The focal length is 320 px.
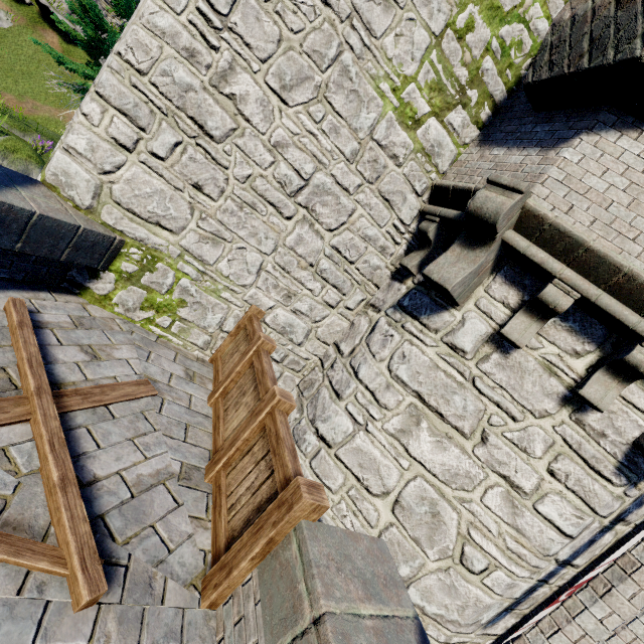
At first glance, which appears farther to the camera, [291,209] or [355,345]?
[355,345]

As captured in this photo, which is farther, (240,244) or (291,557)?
(240,244)

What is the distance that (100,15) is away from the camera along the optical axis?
1237 centimetres

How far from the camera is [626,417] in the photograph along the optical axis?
3738mm

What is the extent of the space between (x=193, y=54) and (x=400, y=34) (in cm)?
258

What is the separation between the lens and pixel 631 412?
3727 mm

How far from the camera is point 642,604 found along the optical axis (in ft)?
14.1

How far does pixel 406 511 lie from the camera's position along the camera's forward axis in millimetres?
4434

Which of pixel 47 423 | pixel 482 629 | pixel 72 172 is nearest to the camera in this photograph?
pixel 47 423

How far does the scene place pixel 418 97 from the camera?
14.7 feet

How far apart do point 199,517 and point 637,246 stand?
517cm

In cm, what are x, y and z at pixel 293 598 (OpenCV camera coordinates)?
(-18, 171, 199)

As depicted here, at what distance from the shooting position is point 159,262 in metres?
4.45

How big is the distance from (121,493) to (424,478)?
357 centimetres

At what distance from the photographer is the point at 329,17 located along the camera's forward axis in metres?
3.82

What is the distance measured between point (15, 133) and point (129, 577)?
1939cm

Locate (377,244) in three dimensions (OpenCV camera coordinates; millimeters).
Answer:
(915, -1278, 5277)

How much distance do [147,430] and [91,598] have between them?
158 centimetres

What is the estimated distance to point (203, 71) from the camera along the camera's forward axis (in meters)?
3.71

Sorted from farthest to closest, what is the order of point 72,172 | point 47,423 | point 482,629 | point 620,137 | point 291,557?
1. point 482,629
2. point 72,172
3. point 620,137
4. point 47,423
5. point 291,557

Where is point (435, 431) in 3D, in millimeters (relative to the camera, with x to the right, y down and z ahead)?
(1534, 1479, 4363)

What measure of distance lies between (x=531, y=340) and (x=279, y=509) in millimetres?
3612

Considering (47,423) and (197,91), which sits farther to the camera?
(197,91)
